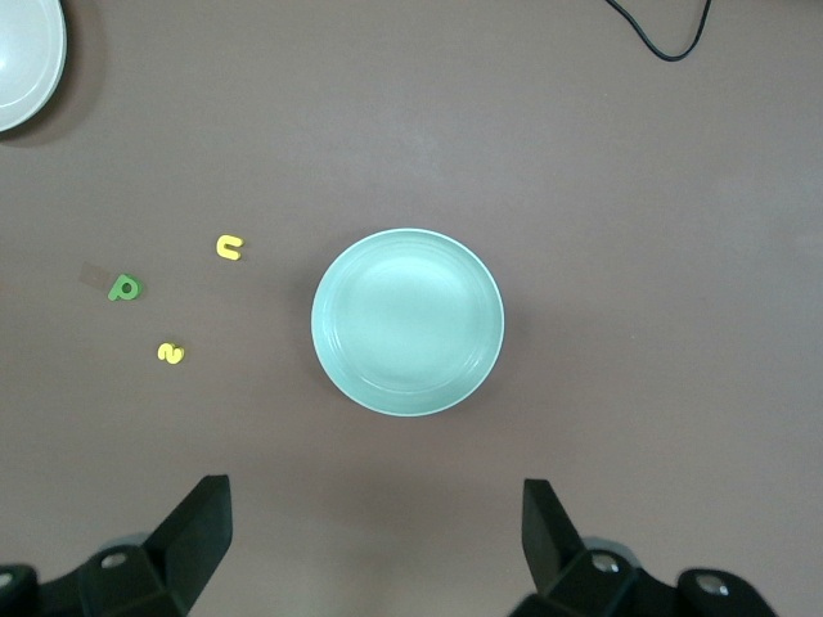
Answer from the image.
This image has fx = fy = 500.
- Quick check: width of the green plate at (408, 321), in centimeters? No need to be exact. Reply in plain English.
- The width of the green plate at (408, 321) is 20 centimeters.
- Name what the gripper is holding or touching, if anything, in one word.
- Nothing
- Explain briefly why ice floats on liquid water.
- Ice floats because it is less dense than liquid water.
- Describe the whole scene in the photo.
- A pale mint green plate sits near the middle of a plain grayish-brown surface, with three small letter-shaped pieces in yellow and green to its left. Part of a white dish shows in the top left corner and a dark cable enters at the top right. Two black gripper fingers reach in from the bottom edge.
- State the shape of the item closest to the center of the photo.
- Round
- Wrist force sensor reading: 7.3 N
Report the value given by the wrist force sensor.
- 7.3 N
